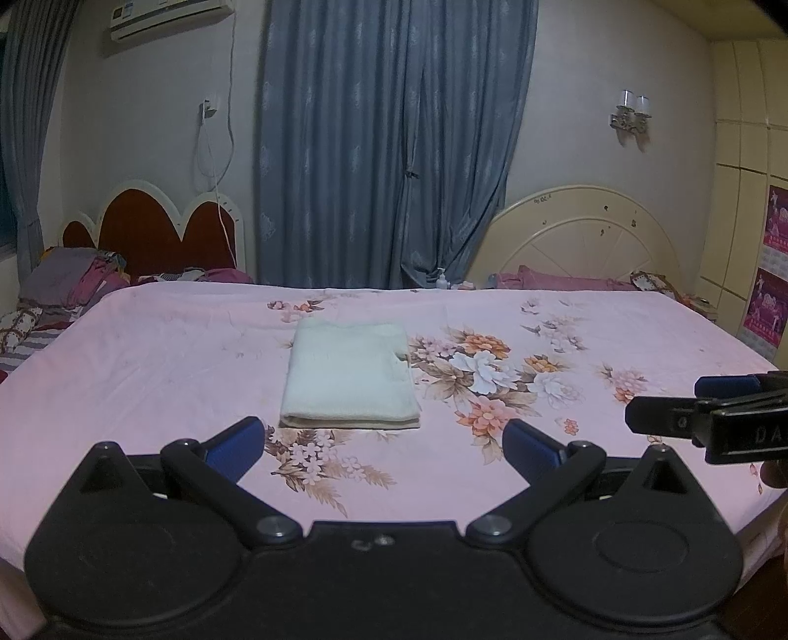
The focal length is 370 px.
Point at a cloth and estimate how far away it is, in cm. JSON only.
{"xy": [348, 376], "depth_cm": 53.4}
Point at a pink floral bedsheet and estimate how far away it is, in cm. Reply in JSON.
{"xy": [168, 361], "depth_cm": 55.4}
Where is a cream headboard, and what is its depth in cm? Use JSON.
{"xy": [581, 230], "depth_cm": 195.8}
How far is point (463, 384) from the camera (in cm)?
56.7
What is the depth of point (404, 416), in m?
0.464
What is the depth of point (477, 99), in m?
1.628
